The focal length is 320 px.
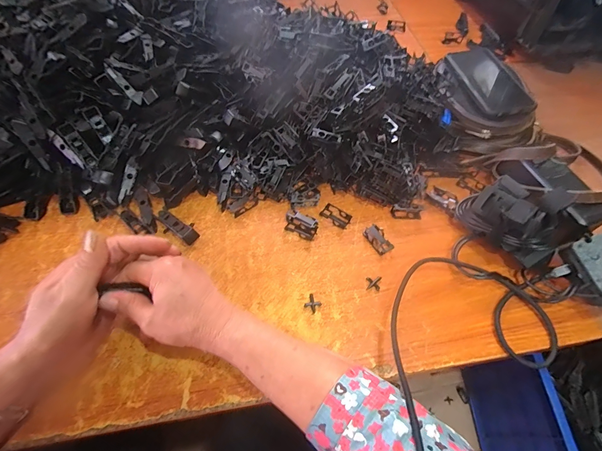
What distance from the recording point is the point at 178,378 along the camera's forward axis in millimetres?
319

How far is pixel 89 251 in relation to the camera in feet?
0.914

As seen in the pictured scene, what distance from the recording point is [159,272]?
296 mm

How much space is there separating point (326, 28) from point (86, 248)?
399mm

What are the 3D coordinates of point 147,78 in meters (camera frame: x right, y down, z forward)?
(-0.215, -0.205, 0.452)

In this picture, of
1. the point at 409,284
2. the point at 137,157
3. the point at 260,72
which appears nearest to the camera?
the point at 409,284

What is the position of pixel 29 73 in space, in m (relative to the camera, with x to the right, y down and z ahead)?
(-0.346, -0.194, 0.413)

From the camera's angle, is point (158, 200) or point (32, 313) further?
point (158, 200)

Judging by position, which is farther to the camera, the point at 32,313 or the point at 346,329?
the point at 346,329

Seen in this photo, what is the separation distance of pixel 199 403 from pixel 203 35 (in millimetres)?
538

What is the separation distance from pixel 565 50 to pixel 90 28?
2.732 ft

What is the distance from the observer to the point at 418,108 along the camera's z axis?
0.466m

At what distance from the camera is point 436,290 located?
374 mm

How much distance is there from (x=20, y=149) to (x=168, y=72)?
0.210 meters

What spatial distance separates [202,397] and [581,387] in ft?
2.460

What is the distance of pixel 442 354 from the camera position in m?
0.337

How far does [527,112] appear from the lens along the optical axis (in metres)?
0.463

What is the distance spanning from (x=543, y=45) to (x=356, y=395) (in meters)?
0.715

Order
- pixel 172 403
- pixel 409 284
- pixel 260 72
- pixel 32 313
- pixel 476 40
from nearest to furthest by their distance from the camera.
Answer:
pixel 32 313
pixel 172 403
pixel 409 284
pixel 260 72
pixel 476 40

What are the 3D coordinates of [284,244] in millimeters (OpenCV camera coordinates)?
(-21, 24, 403)

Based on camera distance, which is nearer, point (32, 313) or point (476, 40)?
point (32, 313)

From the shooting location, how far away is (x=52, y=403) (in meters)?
0.303

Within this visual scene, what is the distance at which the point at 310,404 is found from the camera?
0.869ft
